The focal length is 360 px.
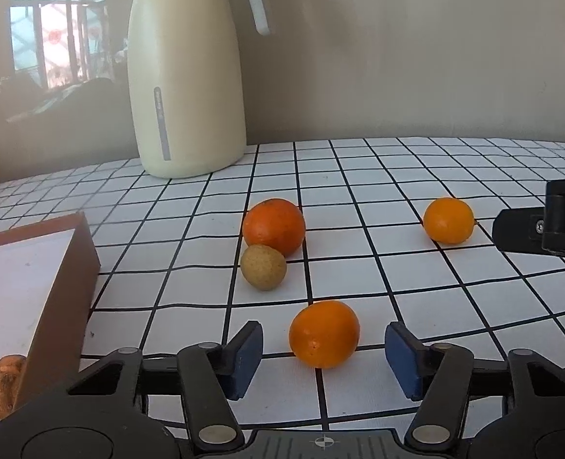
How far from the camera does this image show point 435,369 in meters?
0.086

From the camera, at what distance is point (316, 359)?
0.502 ft

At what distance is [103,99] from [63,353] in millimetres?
445

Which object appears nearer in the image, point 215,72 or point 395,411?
point 395,411

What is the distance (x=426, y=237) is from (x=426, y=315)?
0.277 ft

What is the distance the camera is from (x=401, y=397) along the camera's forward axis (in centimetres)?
14.2

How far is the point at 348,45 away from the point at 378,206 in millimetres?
270

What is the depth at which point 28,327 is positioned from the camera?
191 millimetres

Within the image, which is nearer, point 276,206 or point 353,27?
point 276,206

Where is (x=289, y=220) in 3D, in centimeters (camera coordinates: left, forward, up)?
(-0.4, 23.3, 0.6)

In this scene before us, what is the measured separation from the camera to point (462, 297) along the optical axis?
7.61 inches

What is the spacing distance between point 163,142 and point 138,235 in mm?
123

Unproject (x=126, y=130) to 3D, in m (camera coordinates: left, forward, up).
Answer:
(0.236, 0.499, 0.148)

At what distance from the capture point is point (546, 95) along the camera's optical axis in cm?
44.9

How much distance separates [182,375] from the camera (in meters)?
0.083

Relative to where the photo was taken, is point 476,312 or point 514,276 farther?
point 514,276

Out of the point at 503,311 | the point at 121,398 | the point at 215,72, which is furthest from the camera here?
the point at 215,72

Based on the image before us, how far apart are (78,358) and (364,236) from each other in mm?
207

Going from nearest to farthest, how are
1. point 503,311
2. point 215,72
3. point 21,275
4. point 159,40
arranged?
point 503,311, point 21,275, point 159,40, point 215,72

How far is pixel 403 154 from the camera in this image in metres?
0.412

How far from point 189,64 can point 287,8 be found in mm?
180

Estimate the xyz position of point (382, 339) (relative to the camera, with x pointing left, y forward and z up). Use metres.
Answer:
(-0.050, 0.174, -0.056)

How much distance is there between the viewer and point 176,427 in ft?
0.449
